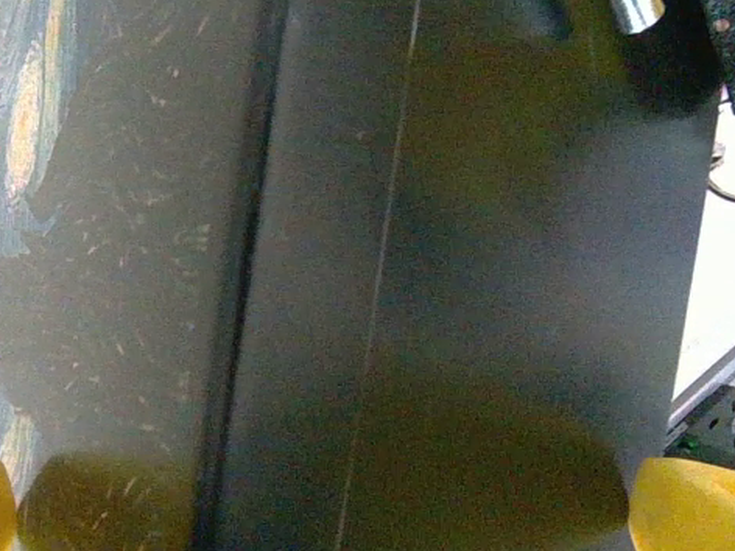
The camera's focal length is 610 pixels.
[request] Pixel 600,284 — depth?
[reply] Relative to the camera, pixel 600,284 sits at a depth of 0.095 m.
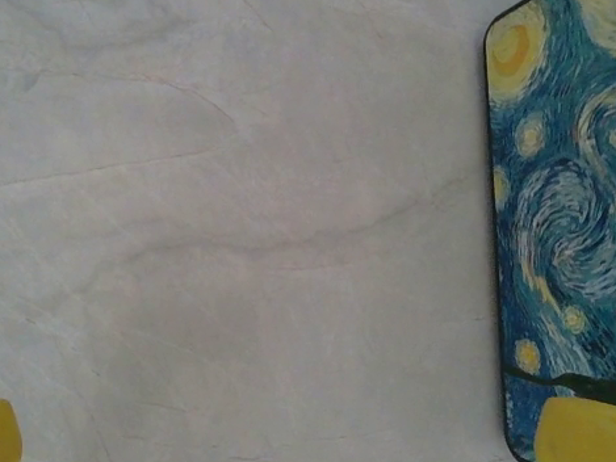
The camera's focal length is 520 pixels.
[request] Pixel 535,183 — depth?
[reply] Relative to the camera, pixel 535,183 sits at a depth of 0.268 m.
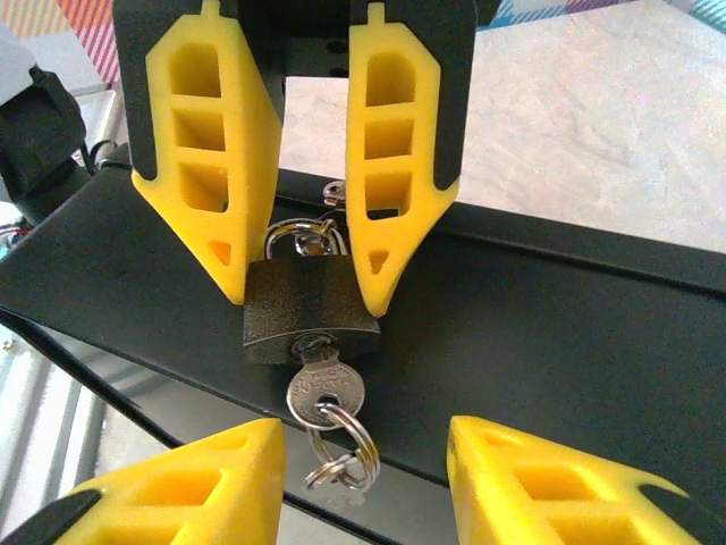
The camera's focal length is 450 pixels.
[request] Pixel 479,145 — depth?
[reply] Relative to the camera, pixel 479,145 sits at a depth of 0.453 m.
